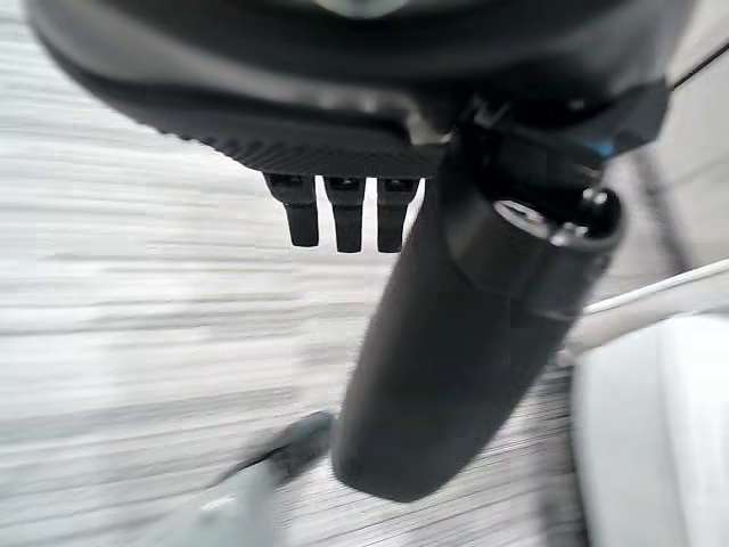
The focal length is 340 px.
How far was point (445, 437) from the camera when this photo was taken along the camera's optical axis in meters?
0.08

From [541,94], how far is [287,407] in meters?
0.66

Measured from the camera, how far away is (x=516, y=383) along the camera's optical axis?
6.8cm

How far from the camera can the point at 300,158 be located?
0.07m

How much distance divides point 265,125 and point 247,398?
64.3 centimetres

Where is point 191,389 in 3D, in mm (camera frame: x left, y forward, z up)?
(328, 599, -177)

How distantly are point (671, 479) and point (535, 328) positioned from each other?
716mm

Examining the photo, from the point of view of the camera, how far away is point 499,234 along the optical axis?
0.175 ft

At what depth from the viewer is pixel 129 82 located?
5.2cm

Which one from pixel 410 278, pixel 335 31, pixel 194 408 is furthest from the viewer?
pixel 194 408

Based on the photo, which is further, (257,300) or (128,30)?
(257,300)

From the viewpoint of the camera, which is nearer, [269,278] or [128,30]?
[128,30]

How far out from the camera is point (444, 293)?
6.2 cm

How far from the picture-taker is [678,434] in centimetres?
54.4

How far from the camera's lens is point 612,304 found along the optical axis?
2.483ft

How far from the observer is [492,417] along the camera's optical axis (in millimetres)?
74

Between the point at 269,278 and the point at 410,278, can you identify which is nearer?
the point at 410,278

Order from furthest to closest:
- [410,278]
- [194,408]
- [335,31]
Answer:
[194,408] → [410,278] → [335,31]

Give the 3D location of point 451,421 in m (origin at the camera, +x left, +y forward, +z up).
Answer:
(-0.015, 0.074, -0.029)

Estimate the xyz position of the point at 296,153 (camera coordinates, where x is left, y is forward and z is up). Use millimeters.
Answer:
(17, 69, 27)

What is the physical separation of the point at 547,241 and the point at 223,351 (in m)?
0.67

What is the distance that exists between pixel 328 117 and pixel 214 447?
66.6 centimetres

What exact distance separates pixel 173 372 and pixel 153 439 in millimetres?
108
